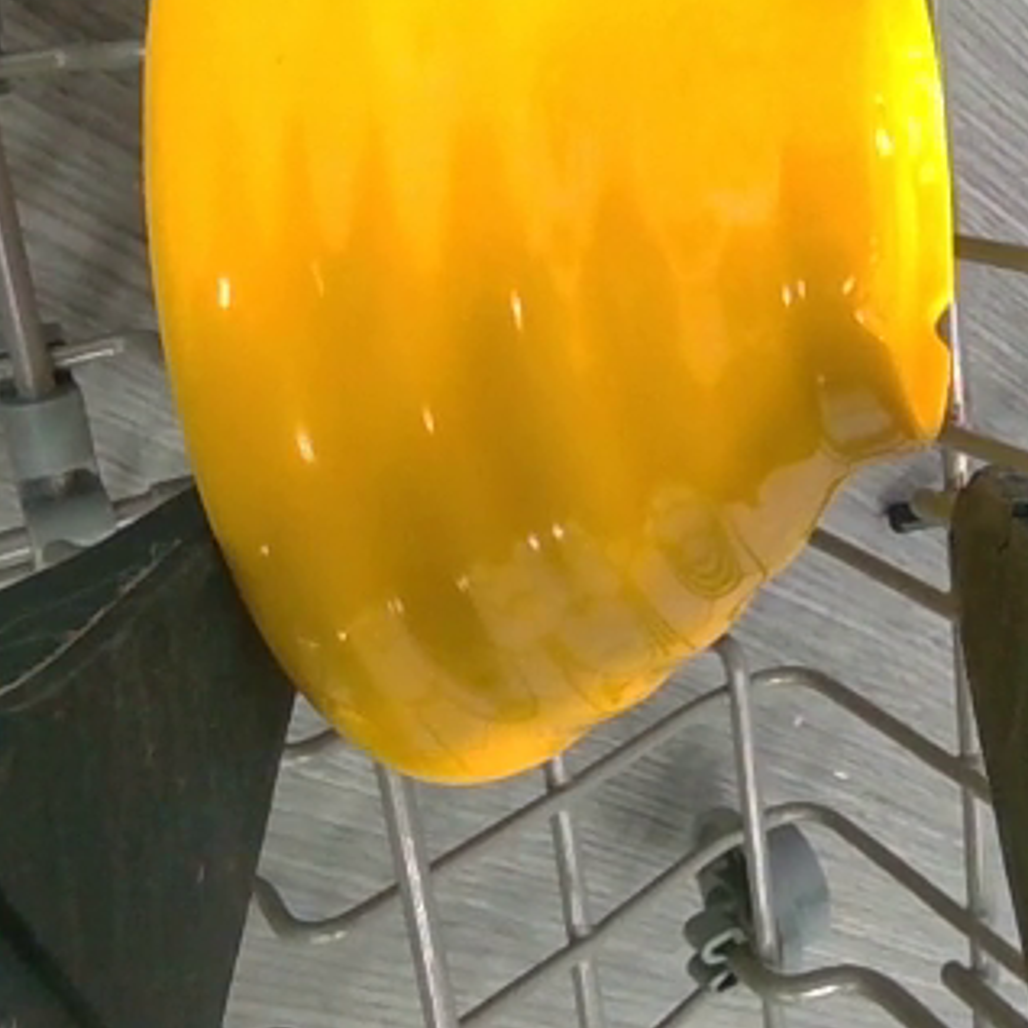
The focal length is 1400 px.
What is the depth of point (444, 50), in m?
0.101
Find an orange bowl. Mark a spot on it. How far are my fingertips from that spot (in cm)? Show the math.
Where the fingertips would meet: pixel (629, 473), depth ≈ 14.9 cm
Orange bowl: pixel (509, 182), depth ≈ 10.2 cm
Forward = object depth - fingertip depth = 10.2 - 14.9 = -4.7 cm
Right of the fingertips ≈ -0.8 cm
Down from the fingertips ≈ -2.6 cm
Straight-line distance = √(forward² + right² + down²) = √((-4.7)² + (-0.8)² + (-2.6)²) = 5.4 cm
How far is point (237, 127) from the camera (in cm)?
10.0
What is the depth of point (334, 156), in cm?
10.0
